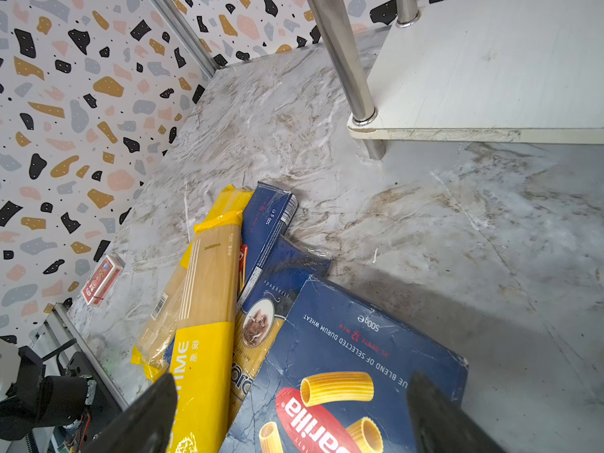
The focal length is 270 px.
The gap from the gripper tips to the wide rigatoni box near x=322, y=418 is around 0.136 m.
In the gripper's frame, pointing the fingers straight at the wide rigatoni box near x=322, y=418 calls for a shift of 0.023 m right and 0.120 m down.
